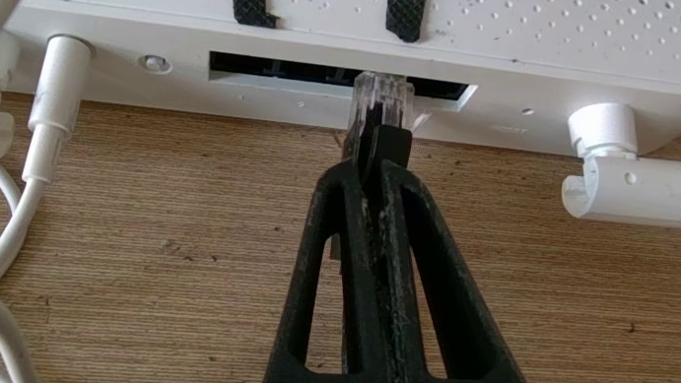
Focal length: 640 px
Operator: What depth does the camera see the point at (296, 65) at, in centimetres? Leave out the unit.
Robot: 14.2
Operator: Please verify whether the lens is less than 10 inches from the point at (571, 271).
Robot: Yes
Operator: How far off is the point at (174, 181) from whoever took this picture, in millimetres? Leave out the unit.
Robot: 146
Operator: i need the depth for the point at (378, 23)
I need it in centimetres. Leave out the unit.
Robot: 13.0
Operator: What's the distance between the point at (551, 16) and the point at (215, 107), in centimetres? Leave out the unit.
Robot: 7.6
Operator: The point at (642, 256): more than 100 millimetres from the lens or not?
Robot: Yes
